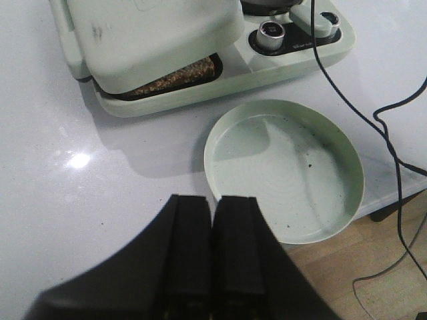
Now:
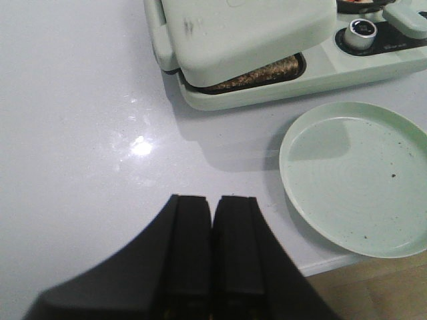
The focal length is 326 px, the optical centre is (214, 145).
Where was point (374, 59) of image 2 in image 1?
[284, 58]
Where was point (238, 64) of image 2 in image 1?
[152, 69]
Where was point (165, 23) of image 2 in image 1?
[73, 28]
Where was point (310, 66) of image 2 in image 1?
[226, 67]
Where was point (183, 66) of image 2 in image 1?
[94, 73]
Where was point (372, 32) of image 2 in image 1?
[281, 33]
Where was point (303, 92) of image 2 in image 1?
[223, 93]
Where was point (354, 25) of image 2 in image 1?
[264, 26]
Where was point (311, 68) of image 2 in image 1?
[227, 69]
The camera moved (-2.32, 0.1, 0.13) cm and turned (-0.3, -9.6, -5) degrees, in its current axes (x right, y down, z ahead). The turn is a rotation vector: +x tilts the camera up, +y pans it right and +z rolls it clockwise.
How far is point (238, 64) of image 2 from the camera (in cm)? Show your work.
Same point in image 1: (152, 69)
Lens distortion: small
Without the rotation = (152, 69) rotated by (0.3, 9.6, 5) degrees = (214, 66)
Parallax in x = 214 - 238 = -24 px
Pixels from centre = 214 - 214 = 0 px
Depth = (focal length · move right - pixels from centre · move ahead) / parallax = (326 · (-2.32) - 0 · 0.13) / (-24) = (-756.32 - 0) / (-24) = -756.32 / (-24) = 31.5 cm
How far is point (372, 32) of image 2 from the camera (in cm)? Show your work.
Same point in image 1: (281, 33)
Lens distortion: small
Without the rotation = (281, 33) rotated by (0.3, 9.6, 5) degrees = (351, 34)
Parallax in x = 351 - 372 = -21 px
Pixels from centre = 351 - 214 = 137 px
Depth = (focal length · move right - pixels from centre · move ahead) / parallax = (326 · (-2.32) - 137 · 0.13) / (-21) = (-756.32 - 17.81) / (-21) = -774.13 / (-21) = 36.9 cm
